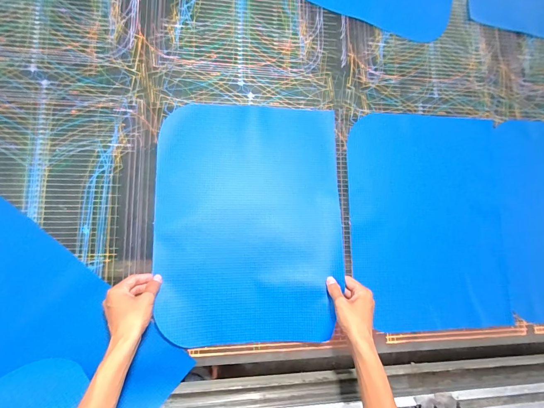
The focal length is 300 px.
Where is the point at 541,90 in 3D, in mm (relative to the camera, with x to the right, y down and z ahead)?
(687, -290, 757)

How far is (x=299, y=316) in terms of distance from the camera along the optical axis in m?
0.58

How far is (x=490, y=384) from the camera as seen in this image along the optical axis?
24.42 inches

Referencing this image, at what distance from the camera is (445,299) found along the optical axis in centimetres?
66.3

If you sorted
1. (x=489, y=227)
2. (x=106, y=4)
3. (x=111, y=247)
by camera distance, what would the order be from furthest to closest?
(x=489, y=227), (x=106, y=4), (x=111, y=247)

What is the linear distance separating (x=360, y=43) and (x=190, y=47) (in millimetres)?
389

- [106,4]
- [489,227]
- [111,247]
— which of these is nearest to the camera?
[111,247]

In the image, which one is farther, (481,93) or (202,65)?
(481,93)

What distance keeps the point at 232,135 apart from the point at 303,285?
1.114 ft

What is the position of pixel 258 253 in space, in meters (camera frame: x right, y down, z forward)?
(-0.026, 0.101, 0.600)

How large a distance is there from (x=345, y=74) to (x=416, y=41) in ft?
0.69

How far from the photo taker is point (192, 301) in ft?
1.82

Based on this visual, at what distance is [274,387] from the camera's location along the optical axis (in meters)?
0.57

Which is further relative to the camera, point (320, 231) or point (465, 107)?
point (465, 107)

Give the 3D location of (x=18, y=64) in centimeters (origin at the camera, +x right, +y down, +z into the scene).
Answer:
(-49.7, -27.3, 58.0)

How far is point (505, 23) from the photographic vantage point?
32.88 inches

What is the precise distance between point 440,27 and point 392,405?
2.712 feet

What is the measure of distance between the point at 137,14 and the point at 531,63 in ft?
3.15

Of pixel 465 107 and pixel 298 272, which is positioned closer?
pixel 298 272

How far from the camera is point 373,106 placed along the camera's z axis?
0.68 meters

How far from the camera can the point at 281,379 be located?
0.59 meters

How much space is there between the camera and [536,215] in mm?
692

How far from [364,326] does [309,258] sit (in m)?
0.16
